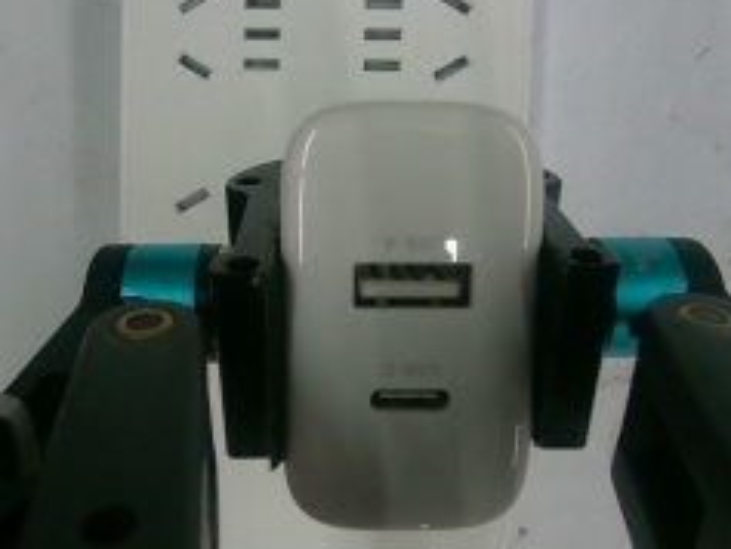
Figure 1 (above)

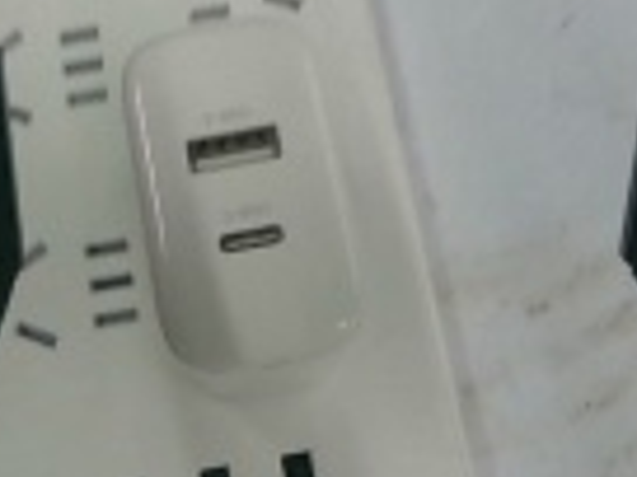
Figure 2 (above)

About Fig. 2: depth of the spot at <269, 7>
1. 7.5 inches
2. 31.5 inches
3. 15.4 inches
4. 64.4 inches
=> 1
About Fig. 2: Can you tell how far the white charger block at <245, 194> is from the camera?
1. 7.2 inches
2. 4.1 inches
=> 1
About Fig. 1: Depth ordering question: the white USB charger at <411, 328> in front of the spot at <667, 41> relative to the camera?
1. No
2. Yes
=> 2
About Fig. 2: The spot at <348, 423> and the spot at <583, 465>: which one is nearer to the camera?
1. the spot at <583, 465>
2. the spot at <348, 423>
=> 2
